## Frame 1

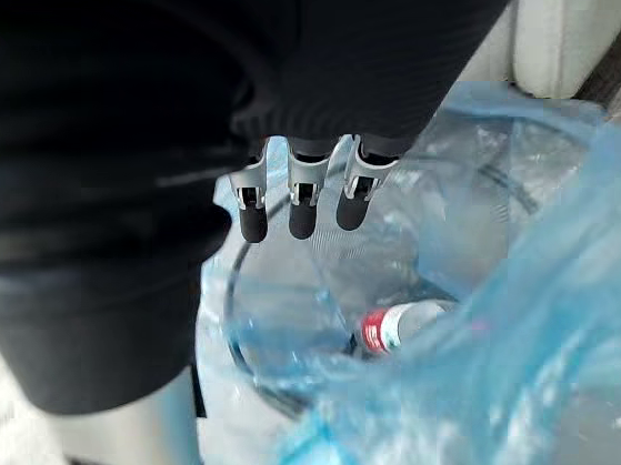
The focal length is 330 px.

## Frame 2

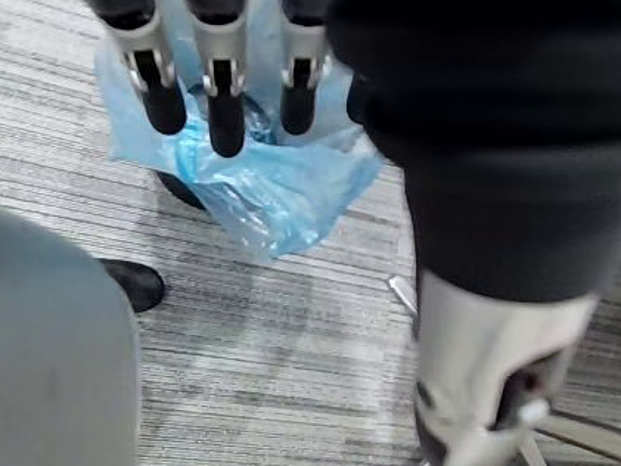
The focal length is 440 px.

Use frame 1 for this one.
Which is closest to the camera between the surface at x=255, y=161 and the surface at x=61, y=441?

surface at x=61, y=441

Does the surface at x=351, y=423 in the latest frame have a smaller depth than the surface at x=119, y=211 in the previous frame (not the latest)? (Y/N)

N.

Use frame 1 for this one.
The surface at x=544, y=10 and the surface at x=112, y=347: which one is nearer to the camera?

surface at x=112, y=347

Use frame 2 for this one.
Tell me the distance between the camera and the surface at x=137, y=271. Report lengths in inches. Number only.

20.2

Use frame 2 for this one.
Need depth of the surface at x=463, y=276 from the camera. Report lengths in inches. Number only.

2.8

